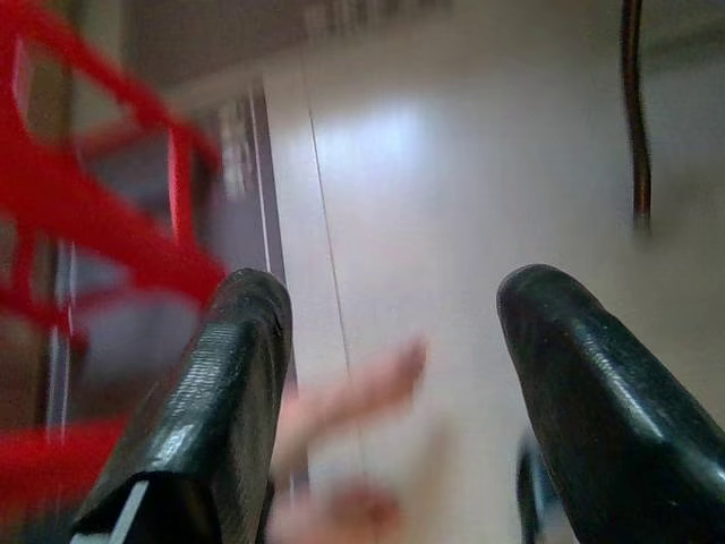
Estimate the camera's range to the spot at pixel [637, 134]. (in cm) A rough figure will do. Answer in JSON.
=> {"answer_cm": 61}
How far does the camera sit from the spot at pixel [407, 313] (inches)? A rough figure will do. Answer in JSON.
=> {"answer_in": 28}
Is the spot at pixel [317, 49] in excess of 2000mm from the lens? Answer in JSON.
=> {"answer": false}
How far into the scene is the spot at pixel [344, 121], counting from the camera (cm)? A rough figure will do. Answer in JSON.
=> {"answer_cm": 84}
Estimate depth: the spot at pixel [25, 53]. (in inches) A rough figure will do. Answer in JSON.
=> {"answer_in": 21}
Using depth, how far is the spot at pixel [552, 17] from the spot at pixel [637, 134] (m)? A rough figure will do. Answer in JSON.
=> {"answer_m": 0.39}
